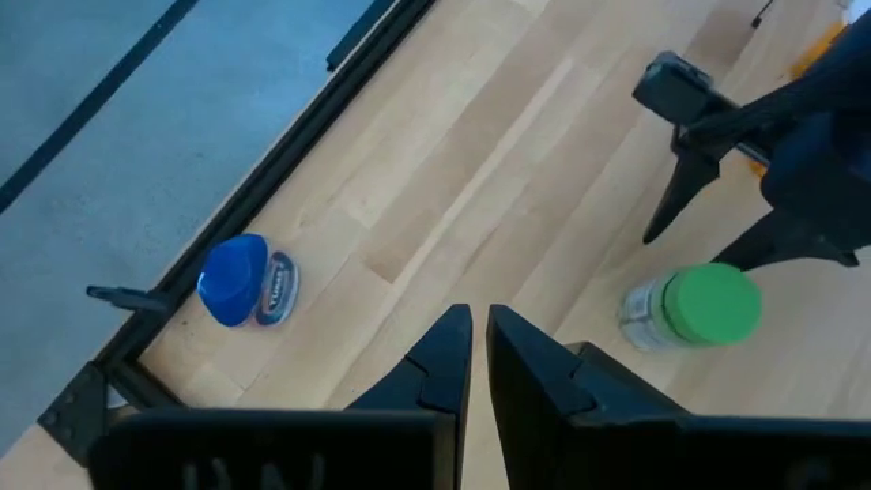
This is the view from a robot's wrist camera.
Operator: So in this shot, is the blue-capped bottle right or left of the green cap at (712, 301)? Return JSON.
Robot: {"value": "left"}
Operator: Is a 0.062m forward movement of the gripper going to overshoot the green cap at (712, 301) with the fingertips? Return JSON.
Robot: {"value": false}
